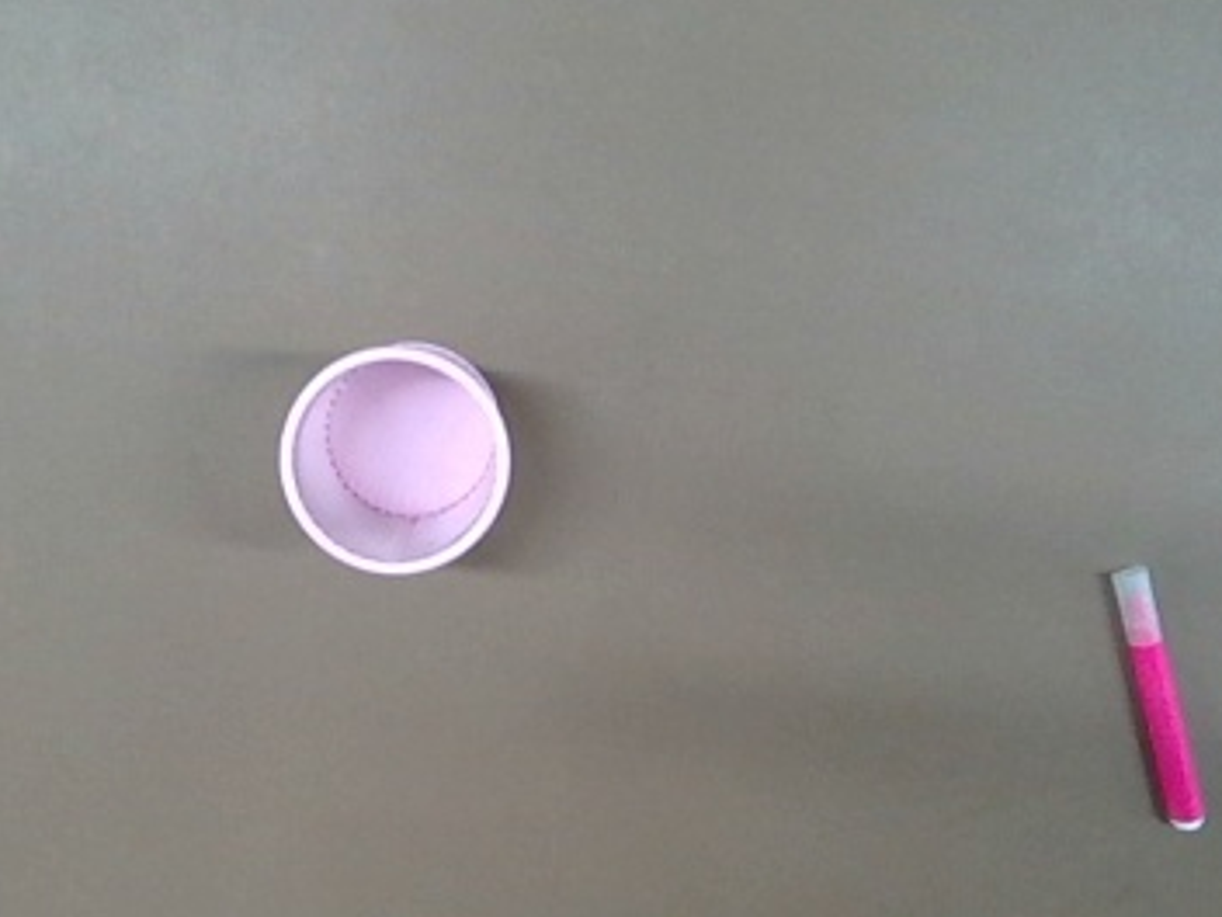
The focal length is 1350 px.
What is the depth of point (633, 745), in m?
0.647
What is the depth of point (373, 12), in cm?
58.7
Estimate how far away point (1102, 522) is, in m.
0.618
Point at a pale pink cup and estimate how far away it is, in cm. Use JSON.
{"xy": [397, 442], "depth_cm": 60.8}
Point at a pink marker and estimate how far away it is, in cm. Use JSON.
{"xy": [1140, 616], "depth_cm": 62.0}
